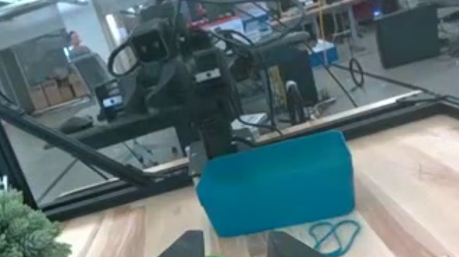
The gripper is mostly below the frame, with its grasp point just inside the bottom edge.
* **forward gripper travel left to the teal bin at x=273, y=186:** 14.8 in
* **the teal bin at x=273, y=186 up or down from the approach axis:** Down
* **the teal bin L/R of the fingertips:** Right
